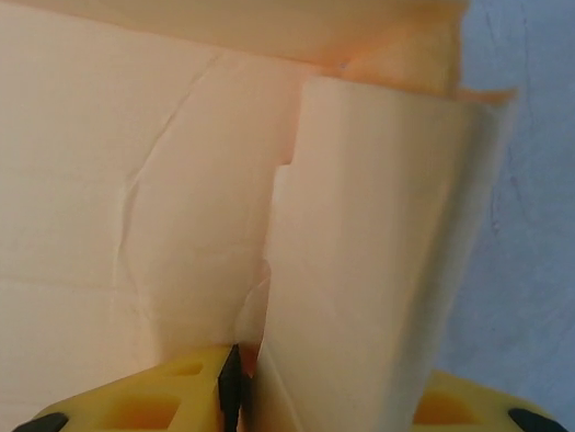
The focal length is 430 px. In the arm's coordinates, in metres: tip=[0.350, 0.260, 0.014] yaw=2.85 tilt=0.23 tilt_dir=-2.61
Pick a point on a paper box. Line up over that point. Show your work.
Paper box: pixel (98, 182)
Spot straight below the gripper: (284, 366)
Gap right in the picture: about -0.034 m
Gap up in the picture: about 0.042 m
Picture right, in the arm's axes = (cos(yaw), sin(yaw)) = (cos(2.85), sin(2.85)) = (-0.958, 0.287)
Picture up, in the arm's axes = (-sin(yaw), cos(yaw)) = (-0.287, -0.958)
Move = gap right * picture right + gap up * picture up = -0.034 * (-0.958, 0.287) + 0.042 * (-0.287, -0.958) = (0.021, -0.050) m
New position = tip + move = (0.350, 0.260) + (0.021, -0.050) = (0.371, 0.210) m
Length of the move = sqrt(0.021^2 + (-0.050)^2) = 0.054 m
Lined up to begin with (within 0.02 m)? 0.054 >= 0.02, so no
